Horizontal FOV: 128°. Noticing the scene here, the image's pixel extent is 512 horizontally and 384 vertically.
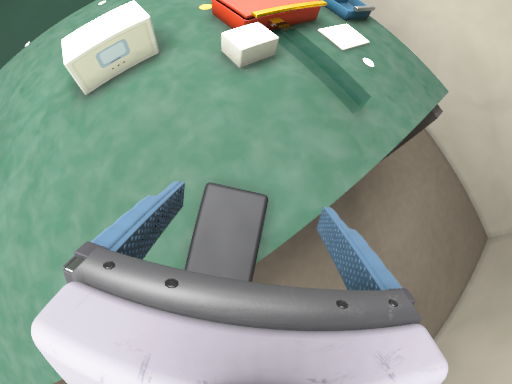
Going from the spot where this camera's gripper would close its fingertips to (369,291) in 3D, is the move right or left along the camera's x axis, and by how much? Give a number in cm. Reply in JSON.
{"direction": "right", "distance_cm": 4.8}

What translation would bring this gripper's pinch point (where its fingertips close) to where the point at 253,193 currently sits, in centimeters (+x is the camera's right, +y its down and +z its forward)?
(-0.1, -1.1, 10.3)

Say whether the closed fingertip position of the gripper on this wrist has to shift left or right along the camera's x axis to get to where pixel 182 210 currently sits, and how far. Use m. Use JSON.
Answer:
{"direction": "left", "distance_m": 0.100}

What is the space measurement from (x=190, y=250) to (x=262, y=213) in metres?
0.107

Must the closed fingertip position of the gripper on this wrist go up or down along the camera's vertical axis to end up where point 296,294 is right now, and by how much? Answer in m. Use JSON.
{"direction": "down", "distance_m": 0.022}

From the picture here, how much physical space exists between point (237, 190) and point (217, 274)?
11.5 cm

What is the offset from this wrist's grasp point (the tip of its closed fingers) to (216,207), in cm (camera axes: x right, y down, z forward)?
(-5.0, 0.7, 9.1)

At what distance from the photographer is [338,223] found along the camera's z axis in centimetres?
17.3

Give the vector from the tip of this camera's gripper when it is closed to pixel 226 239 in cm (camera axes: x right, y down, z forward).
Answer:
(-3.5, 4.8, 8.1)

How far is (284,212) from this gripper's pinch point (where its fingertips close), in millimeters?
122

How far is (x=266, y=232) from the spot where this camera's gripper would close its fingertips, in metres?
0.112

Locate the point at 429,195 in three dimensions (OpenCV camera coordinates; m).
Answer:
(1.159, 0.023, 1.220)

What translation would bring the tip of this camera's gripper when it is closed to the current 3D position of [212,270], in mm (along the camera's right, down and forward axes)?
(-52, 86, 68)

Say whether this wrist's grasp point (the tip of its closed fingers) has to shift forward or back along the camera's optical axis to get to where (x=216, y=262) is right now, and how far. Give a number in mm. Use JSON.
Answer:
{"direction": "forward", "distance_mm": 71}

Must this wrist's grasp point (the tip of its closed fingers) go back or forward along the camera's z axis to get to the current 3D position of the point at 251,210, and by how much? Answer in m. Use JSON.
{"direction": "forward", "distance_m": 0.095}

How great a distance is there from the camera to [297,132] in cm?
36.2

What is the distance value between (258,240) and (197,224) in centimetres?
8.3

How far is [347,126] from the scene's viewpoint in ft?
1.242

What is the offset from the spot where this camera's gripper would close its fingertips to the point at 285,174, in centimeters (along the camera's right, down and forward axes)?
(4.7, -4.0, 13.0)

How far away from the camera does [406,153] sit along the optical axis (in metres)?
1.288
